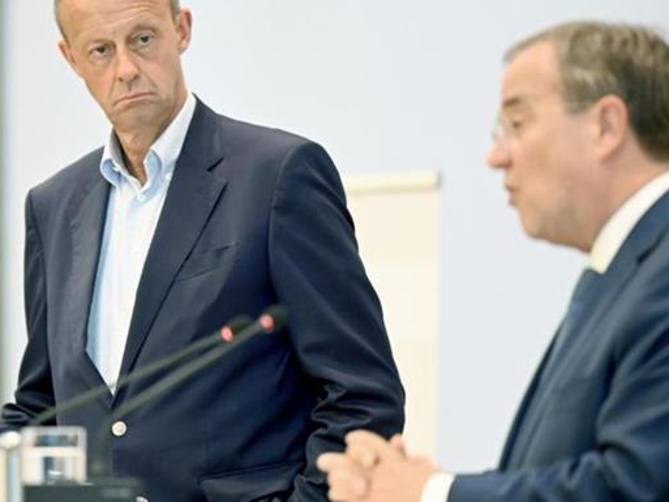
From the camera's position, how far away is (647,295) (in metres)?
4.74

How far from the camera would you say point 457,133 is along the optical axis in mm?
10904

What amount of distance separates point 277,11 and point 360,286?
5359 millimetres

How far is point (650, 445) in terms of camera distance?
4.57 m

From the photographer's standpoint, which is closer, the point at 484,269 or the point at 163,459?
the point at 163,459

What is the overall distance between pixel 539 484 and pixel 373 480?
0.25 meters

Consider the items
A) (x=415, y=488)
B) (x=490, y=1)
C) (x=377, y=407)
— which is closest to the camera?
(x=415, y=488)

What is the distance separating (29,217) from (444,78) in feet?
14.3

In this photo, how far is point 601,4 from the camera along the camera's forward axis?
34.3 ft

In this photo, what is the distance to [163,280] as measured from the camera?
6055 mm

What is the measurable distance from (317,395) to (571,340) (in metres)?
1.06

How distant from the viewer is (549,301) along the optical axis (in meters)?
10.7

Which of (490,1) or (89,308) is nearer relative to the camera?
(89,308)

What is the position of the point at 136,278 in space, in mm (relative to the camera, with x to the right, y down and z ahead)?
(-332, 46, 6223)

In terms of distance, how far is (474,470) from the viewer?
1061cm

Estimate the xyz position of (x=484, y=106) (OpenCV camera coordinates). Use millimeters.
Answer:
(437, -422, 10833)

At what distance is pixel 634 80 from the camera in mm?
5026

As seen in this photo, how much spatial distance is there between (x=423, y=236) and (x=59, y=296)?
153 inches

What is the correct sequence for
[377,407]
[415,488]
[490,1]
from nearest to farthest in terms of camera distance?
1. [415,488]
2. [377,407]
3. [490,1]

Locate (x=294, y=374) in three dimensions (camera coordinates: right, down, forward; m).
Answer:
(-0.07, 0.20, 6.04)

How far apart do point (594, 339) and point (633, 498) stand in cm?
38

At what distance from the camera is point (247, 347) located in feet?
19.5

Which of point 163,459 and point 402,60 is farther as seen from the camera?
point 402,60
